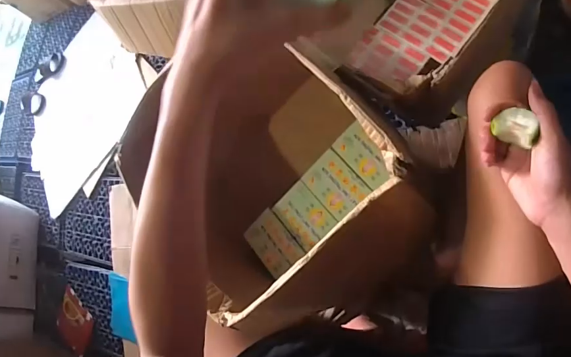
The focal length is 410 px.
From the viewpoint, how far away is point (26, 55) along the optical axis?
6.256 feet

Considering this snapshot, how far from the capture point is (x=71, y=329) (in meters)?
1.343

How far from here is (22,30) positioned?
228.8 cm

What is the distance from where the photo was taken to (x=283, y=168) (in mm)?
800

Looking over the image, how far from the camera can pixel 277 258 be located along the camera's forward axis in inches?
26.38

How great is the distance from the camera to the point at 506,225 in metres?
0.377

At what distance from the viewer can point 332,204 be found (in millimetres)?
635

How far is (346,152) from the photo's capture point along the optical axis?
0.643m

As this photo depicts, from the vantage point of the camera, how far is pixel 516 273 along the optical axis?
37.5 centimetres
